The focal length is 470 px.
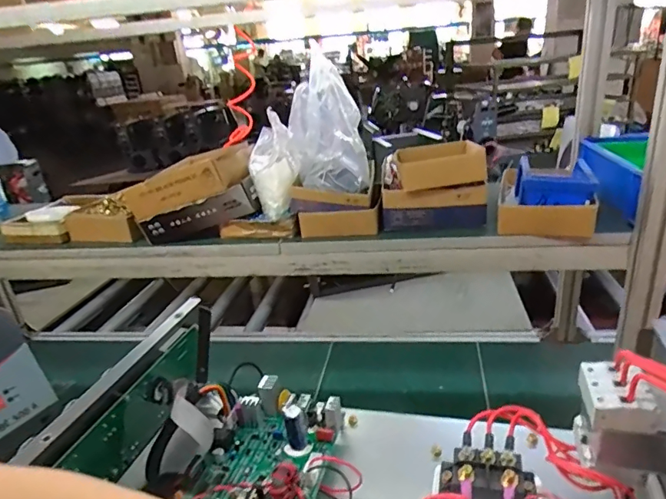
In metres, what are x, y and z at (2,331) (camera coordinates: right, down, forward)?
(-0.366, 0.091, 0.548)

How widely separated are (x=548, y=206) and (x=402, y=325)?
0.83m

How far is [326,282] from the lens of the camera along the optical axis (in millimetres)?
1492

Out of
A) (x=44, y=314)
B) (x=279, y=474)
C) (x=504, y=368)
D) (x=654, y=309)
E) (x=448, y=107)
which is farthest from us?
(x=448, y=107)

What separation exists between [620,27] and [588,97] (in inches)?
5.55

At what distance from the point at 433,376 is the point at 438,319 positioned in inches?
14.17

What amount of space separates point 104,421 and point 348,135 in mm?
556

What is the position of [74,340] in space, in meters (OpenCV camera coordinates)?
(-0.764, 0.271, 1.452)

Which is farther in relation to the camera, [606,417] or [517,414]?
[517,414]

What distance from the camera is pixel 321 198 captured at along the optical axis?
766 mm

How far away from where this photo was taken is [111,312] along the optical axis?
64.12 inches

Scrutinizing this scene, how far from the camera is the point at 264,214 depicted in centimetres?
81.9

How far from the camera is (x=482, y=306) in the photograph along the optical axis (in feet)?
4.56

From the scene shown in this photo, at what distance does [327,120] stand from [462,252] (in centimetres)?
31.3

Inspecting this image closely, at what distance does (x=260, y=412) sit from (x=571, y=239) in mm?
522

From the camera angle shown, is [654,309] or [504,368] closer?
[654,309]

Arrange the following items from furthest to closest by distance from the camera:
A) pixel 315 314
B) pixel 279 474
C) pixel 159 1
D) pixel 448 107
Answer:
pixel 448 107 → pixel 315 314 → pixel 159 1 → pixel 279 474

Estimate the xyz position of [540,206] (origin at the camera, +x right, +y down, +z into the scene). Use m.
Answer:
(0.313, -0.064, 0.692)

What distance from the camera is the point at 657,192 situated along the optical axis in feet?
2.04

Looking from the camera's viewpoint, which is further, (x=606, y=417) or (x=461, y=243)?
(x=461, y=243)

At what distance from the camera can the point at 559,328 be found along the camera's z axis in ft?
3.60

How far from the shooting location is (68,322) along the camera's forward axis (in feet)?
5.41

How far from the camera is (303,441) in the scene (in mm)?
437
